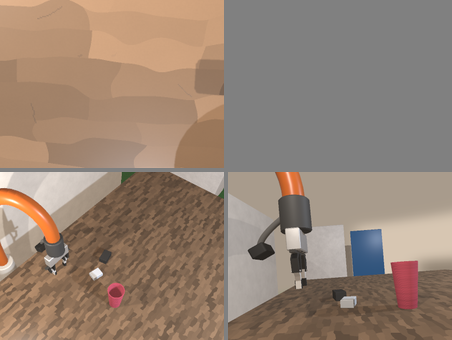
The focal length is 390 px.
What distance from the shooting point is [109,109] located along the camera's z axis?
0.600 feet

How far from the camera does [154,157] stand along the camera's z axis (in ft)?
0.638

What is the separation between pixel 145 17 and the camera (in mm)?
158

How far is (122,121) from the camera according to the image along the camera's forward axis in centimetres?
18.6

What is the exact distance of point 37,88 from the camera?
7.14 inches
